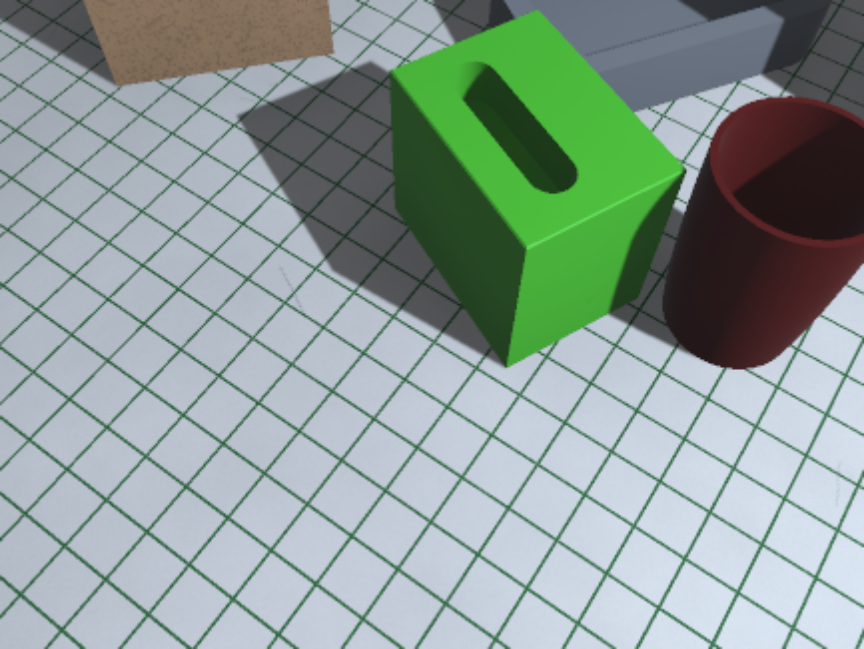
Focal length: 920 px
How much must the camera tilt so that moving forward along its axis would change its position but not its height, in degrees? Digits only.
61

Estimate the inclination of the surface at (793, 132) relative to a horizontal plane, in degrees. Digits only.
90

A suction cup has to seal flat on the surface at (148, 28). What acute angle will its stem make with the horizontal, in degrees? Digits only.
0

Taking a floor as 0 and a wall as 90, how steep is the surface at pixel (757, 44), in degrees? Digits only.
90

